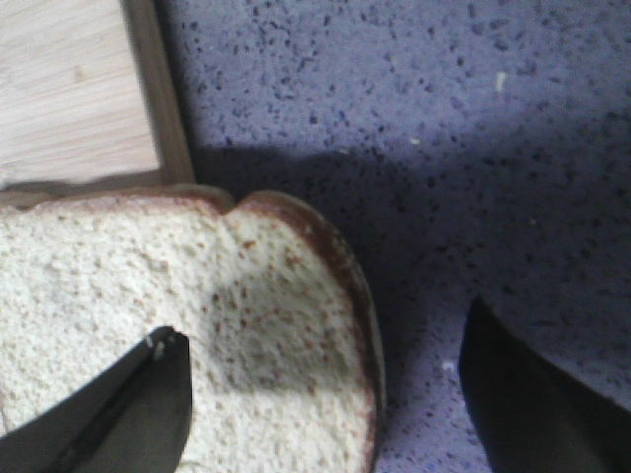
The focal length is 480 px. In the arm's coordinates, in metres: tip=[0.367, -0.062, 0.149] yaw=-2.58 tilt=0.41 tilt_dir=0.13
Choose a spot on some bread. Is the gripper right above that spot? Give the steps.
Bread: pixel (263, 288)
Spot straight below the gripper: (336, 344)
Error right in the image ≈ -0.019 m
Error up in the image ≈ 0.014 m
Image right, in the arm's axes = (cos(yaw), sin(yaw)) = (cos(-2.58), sin(-2.58)) = (-0.846, -0.533)
Image up, in the arm's axes = (-sin(yaw), cos(yaw)) = (0.533, -0.846)
Move = error right · image right + error up · image up = -0.019 · (-0.846, -0.533) + 0.014 · (0.533, -0.846) = (0.024, -0.002) m
Goal = tip + move = (0.367, -0.062) + (0.024, -0.002) = (0.391, -0.064) m
Distance to move = √(0.024² + (-0.002)²) = 0.024 m
Lined up (within 0.02 m)? 0.024 ≥ 0.02, so no
